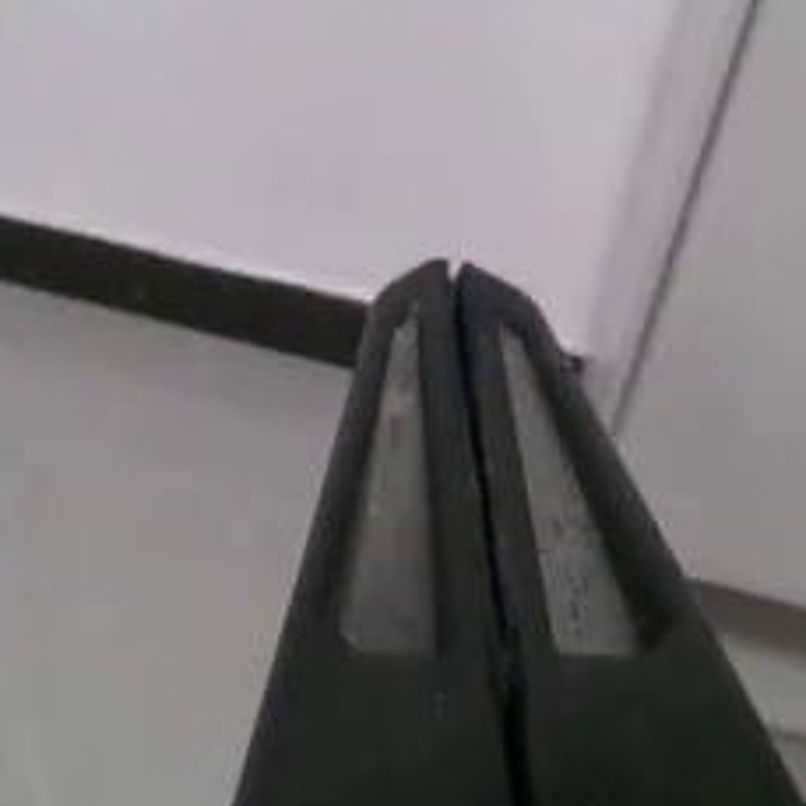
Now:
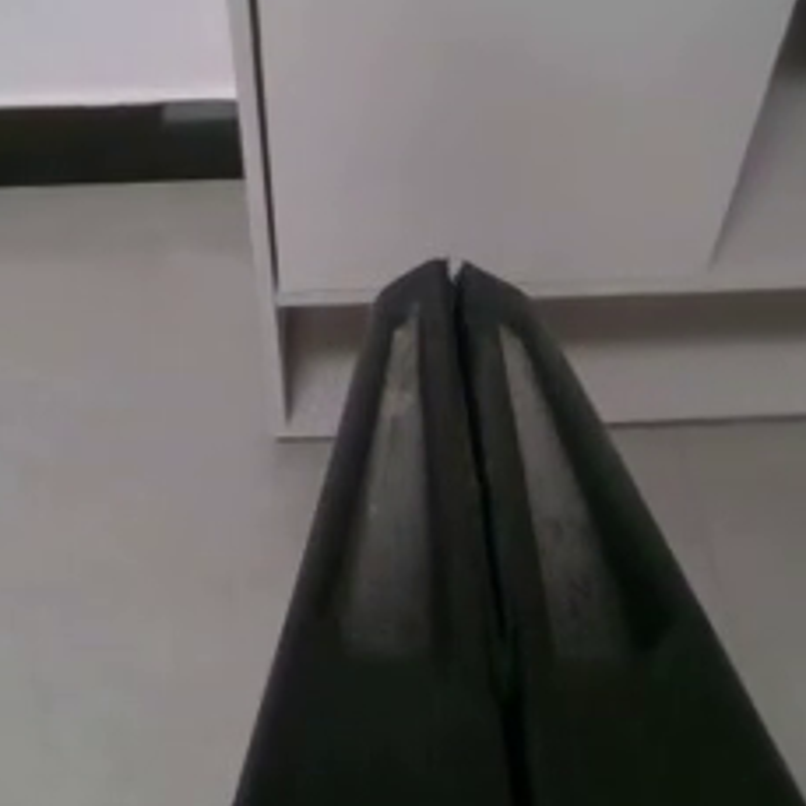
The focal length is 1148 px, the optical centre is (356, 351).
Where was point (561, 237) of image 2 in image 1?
out of view
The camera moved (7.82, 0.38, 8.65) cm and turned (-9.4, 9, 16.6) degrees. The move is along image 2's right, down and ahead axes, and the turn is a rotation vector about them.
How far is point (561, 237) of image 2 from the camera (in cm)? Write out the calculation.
In image 1: out of view, so can't triangulate
Estimated depth ≈ 57.7 cm
